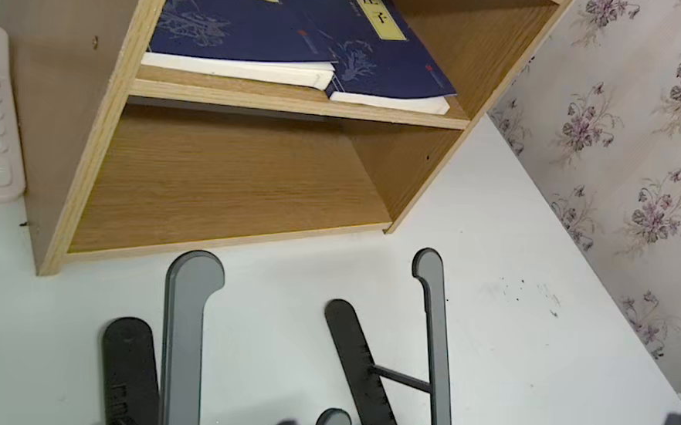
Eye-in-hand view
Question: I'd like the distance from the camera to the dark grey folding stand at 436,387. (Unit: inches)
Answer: 15.9 in

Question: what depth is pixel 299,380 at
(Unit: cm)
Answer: 46.4 cm

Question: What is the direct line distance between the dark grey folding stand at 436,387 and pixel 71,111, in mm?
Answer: 299 mm

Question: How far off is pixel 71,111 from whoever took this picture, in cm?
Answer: 37.8 cm

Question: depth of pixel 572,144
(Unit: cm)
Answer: 90.0 cm

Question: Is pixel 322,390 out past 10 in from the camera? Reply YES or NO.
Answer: YES

